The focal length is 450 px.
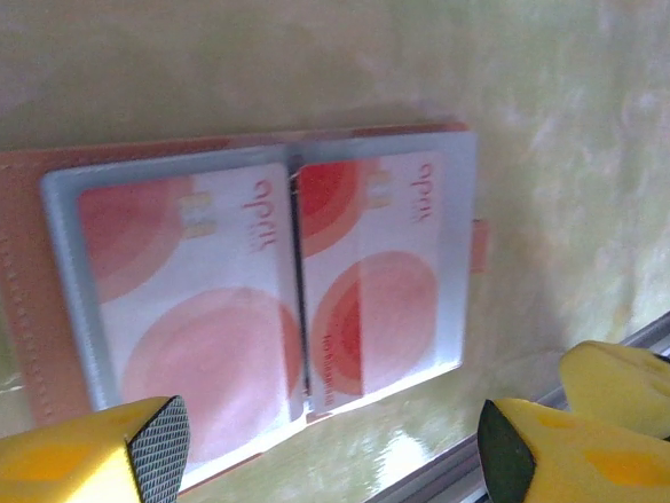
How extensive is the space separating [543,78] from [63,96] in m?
0.199

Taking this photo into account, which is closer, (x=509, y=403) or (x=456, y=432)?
(x=509, y=403)

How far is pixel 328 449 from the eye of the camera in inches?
7.02

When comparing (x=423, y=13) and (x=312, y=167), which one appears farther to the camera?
(x=423, y=13)

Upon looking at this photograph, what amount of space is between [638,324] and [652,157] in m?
0.139

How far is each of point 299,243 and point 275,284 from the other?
0.56 inches

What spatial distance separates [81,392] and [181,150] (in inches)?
2.67

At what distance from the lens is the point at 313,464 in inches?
6.90

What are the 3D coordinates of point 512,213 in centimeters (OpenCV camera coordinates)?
(8.6, -1.8, 22.0)

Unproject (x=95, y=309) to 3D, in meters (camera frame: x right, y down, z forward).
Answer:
(-0.057, 0.014, 0.105)

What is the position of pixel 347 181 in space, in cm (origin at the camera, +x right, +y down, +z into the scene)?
(0.4, -2.1, 13.7)

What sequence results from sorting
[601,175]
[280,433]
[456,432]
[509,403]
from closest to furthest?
1. [509,403]
2. [280,433]
3. [456,432]
4. [601,175]

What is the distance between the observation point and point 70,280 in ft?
0.332

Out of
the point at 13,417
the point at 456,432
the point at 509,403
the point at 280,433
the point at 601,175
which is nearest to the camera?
the point at 509,403

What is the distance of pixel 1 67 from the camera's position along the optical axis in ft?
0.305

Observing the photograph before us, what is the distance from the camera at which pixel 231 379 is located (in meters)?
0.132

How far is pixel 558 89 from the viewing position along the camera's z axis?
22.1 centimetres

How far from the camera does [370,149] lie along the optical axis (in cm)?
14.3

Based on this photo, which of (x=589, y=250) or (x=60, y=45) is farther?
(x=589, y=250)

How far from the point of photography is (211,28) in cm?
11.7

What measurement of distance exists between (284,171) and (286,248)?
0.022 metres

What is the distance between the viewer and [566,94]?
226 millimetres

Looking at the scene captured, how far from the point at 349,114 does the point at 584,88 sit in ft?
0.517
